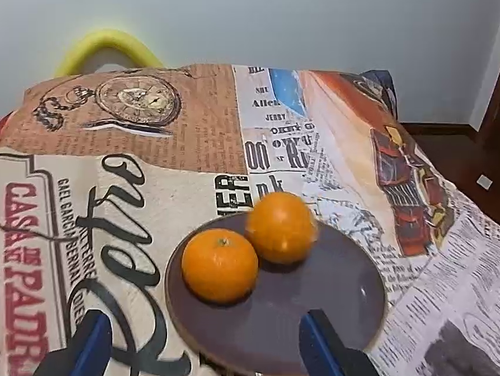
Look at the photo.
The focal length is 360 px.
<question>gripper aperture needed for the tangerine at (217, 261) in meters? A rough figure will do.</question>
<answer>0.06</answer>
